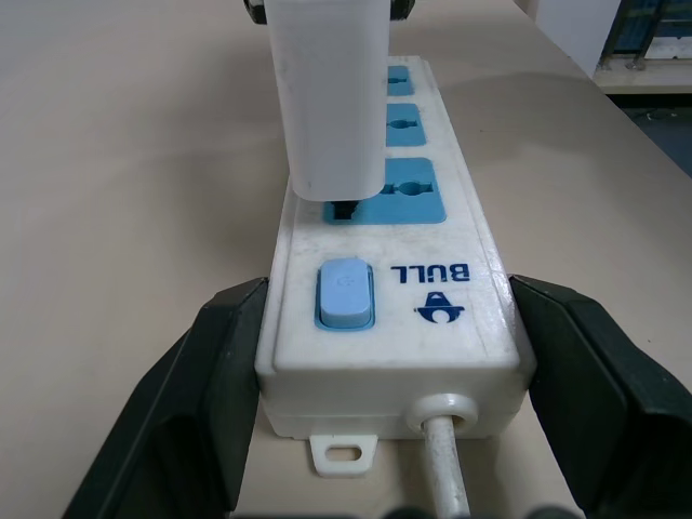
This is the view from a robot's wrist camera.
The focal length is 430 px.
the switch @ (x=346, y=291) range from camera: 0.09 meters
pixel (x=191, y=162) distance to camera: 0.18 meters
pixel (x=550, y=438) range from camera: 0.08 meters
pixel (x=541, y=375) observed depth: 0.08 meters
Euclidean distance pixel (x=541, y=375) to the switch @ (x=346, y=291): 0.04 meters
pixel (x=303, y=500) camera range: 0.09 meters
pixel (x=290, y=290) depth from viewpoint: 0.10 meters
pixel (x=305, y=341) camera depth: 0.09 meters
